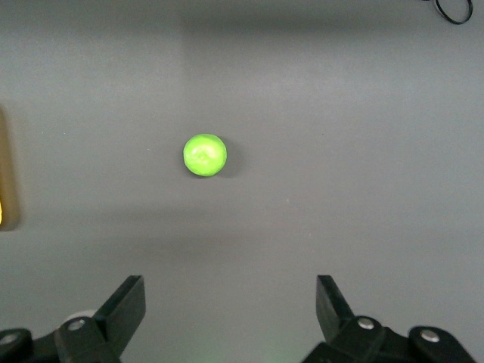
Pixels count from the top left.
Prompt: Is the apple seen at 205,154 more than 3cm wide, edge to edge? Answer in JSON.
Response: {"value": true}

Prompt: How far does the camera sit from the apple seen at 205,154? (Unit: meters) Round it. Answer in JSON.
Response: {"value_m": 0.50}

